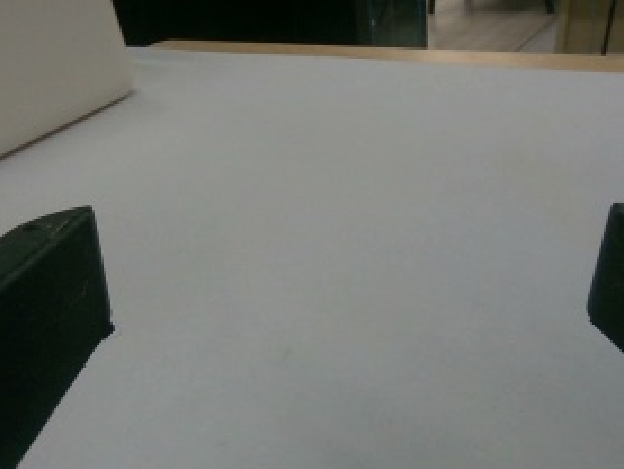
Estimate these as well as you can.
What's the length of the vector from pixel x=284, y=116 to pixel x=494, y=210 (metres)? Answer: approximately 0.208 metres
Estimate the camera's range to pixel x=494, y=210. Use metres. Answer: approximately 0.249 metres
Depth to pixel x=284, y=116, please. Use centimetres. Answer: approximately 40.1 centimetres
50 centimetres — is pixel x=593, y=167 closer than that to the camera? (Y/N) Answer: Y
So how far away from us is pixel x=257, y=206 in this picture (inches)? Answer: approximately 11.4 inches
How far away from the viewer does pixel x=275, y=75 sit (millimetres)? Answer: approximately 498 millimetres
